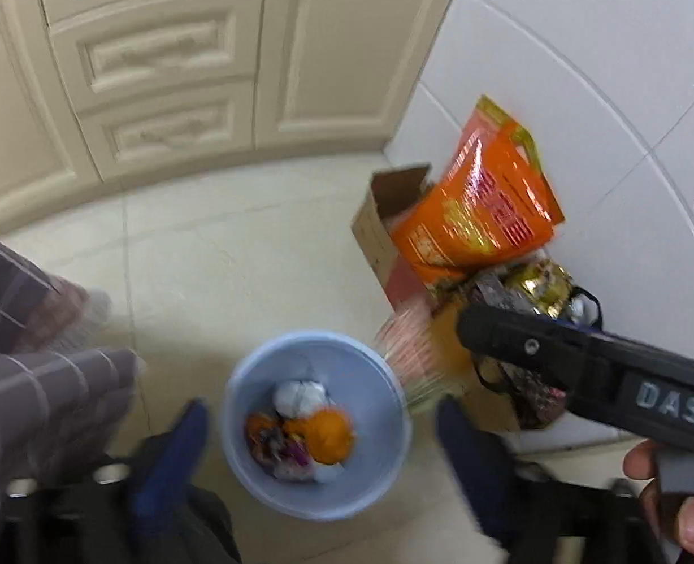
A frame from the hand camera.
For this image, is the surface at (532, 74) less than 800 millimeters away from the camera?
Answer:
yes
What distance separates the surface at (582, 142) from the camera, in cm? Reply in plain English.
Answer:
The depth of the surface at (582, 142) is 45.7 centimeters.
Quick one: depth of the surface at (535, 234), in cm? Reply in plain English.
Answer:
The range from the camera to the surface at (535, 234) is 57.4 centimeters.
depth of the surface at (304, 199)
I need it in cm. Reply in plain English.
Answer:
From the lens, the surface at (304, 199) is about 90.1 centimeters away.
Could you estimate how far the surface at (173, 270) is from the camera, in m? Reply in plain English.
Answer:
The range from the camera to the surface at (173, 270) is 0.725 meters.
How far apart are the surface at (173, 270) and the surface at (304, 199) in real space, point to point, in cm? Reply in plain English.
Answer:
The Euclidean distance from the surface at (173, 270) to the surface at (304, 199) measures 38.3 centimeters.
